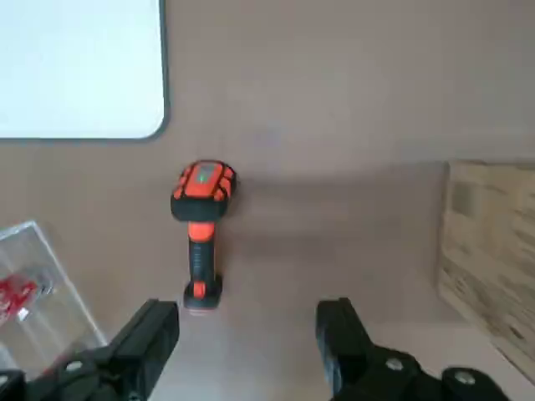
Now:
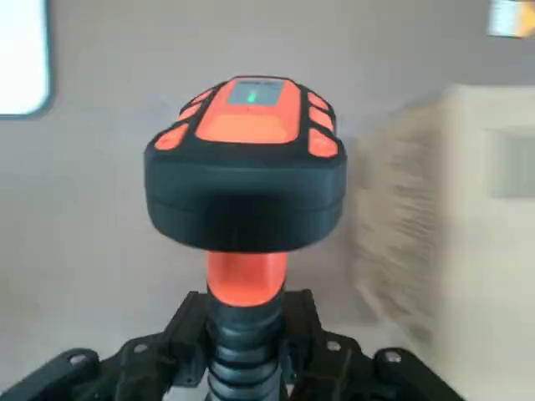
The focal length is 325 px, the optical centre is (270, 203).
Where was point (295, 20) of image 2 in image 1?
[396, 48]
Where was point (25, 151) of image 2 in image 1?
[141, 173]
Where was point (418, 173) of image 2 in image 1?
out of view
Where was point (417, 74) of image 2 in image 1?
[508, 100]
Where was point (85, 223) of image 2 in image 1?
hidden
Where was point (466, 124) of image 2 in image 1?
out of view
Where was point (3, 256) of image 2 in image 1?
[124, 266]
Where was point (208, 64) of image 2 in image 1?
[312, 91]
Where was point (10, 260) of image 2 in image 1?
[130, 269]
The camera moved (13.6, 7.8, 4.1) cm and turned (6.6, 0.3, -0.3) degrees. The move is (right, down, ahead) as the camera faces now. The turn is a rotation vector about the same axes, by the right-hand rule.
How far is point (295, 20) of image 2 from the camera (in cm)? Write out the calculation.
Same point in image 1: (396, 48)
Lens distortion: small
Corrected for the turn = (396, 48) rotated by (-6.6, -0.3, 0.3) degrees = (389, 93)
Parallax in x = 389 - 295 = 94 px
Pixels from centre = 389 - 270 = 119 px
Depth = (focal length * move right - pixels from centre * move ahead) / parallax = (325 * 13.6 - 119 * 4.1) / 94 = (4420 - 487.9) / 94 = 3932.1 / 94 = 41.8 cm
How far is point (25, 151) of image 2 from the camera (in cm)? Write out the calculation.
Same point in image 1: (141, 173)
Lens distortion: small
Corrected for the turn = (141, 173) rotated by (-6.6, -0.3, 0.3) degrees = (140, 210)
Parallax in x = 140 - 25 = 115 px
Pixels from centre = 140 - 270 = -130 px
Depth = (focal length * move right - pixels from centre * move ahead) / parallax = (325 * 13.6 - (-130) * 4.1) / 115 = (4420 - (-533)) / 115 = 4953 / 115 = 43.1 cm
